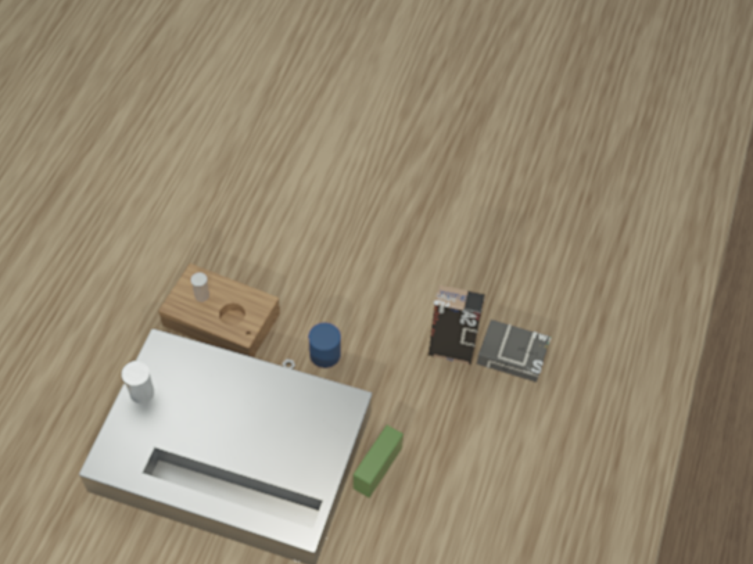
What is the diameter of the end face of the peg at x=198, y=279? Approx. 0.5 inches.
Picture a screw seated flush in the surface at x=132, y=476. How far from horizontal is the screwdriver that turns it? Approx. 90 degrees.
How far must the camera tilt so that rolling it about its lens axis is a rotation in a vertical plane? Approx. 55 degrees.
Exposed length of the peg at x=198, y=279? Approx. 1.0 inches.
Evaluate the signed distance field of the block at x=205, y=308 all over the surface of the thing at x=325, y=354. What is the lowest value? Approx. 1.7 inches.
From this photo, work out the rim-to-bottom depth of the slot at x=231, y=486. Approx. 1.1 inches.
